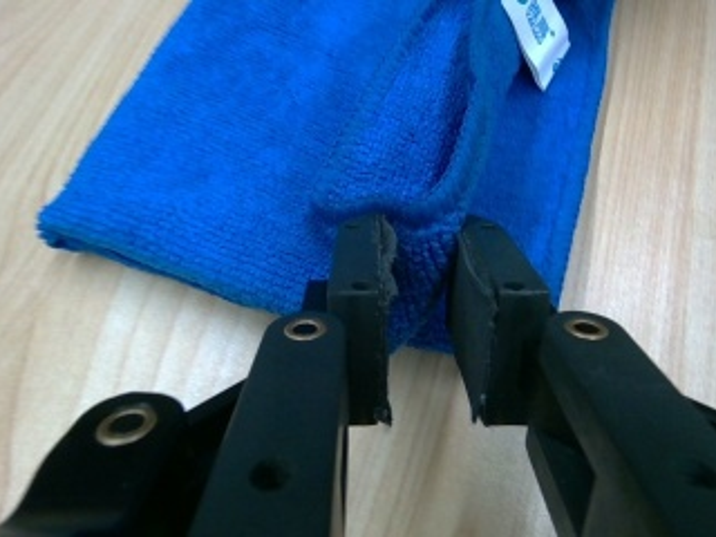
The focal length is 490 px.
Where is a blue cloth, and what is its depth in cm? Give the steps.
Location: (312, 112)
Edges: (77, 172), (585, 172)
Span in pixels = 585 - 77 = 508 px
Physical span ≈ 15.5 cm
Distance = focal length × physical span / span in pixels = 490 × 15.5 / 508 = 15.0 cm
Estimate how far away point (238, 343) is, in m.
0.135
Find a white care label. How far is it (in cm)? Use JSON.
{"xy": [551, 48], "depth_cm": 15.0}
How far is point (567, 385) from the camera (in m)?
0.066
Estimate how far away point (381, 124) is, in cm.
10.8
